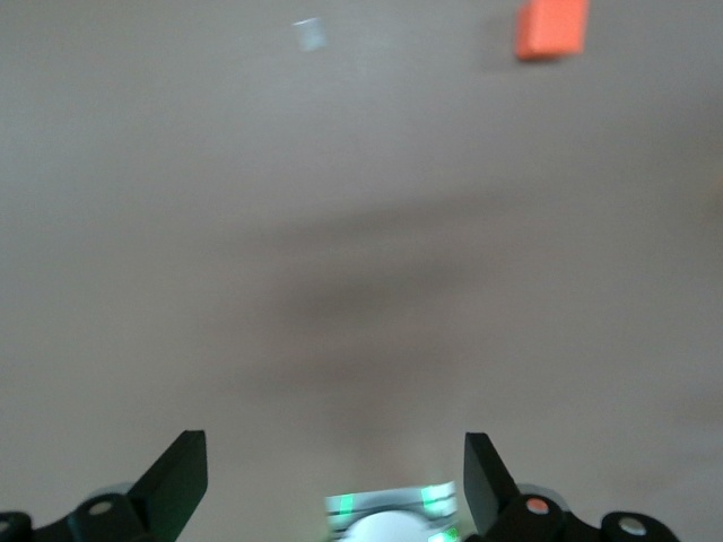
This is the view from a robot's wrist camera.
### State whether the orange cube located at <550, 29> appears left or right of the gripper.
right

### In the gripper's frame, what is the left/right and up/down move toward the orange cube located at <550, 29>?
The gripper should go 19.1 cm to the right and 27.9 cm up.

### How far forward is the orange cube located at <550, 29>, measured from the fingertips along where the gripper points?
The orange cube located at <550, 29>: 28.5 cm.

